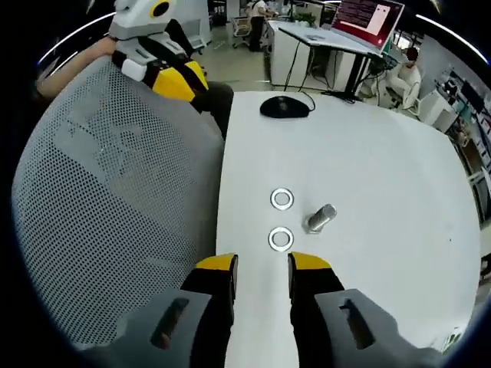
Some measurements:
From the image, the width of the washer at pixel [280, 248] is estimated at 1.4 in.
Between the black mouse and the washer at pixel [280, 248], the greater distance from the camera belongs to the black mouse.
